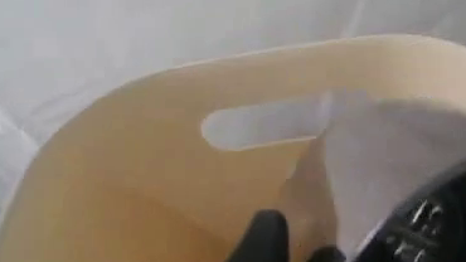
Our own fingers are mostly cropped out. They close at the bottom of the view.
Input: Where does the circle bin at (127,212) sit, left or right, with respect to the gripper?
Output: Left.
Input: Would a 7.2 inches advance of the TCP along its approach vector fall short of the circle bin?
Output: No.
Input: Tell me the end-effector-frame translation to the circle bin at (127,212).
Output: 3.1 inches to the left, 2.8 inches down and 5.2 inches forward.
